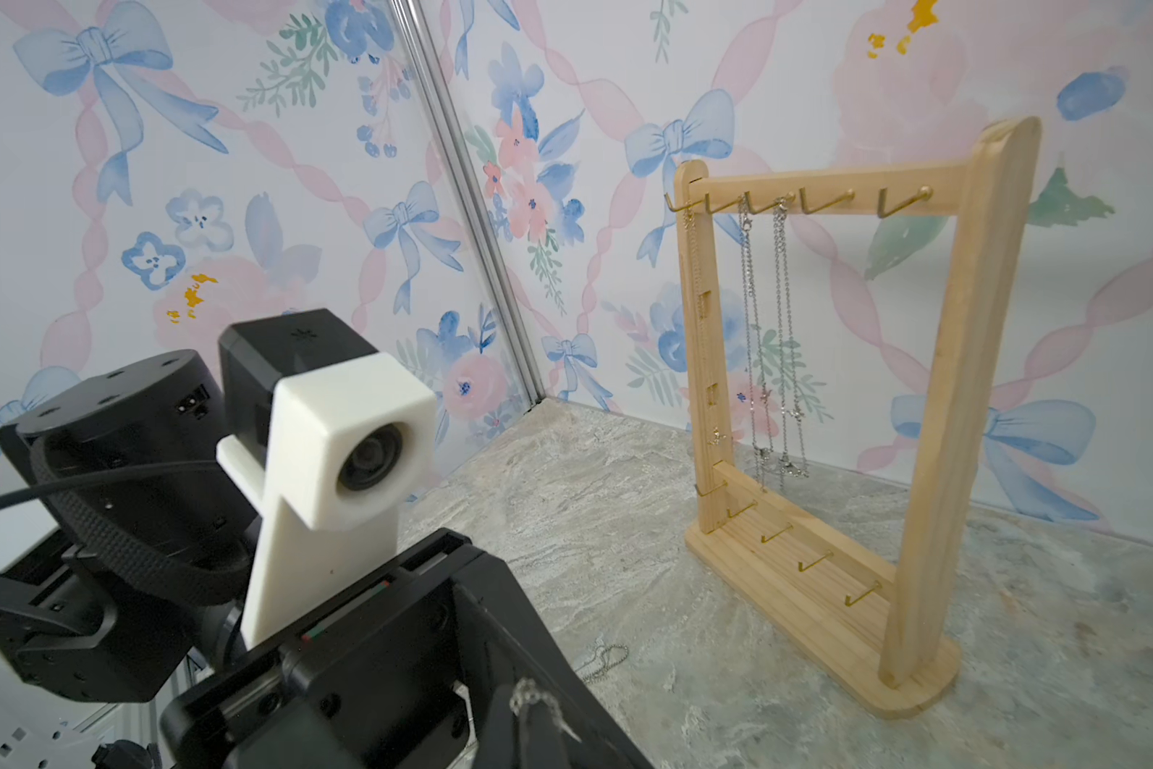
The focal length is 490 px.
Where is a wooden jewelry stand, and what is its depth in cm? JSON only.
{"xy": [785, 559], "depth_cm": 50.2}
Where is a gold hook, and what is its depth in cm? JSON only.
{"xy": [926, 191], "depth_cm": 23.9}
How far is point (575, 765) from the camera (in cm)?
13.7
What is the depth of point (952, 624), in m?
0.41
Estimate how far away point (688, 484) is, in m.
0.65
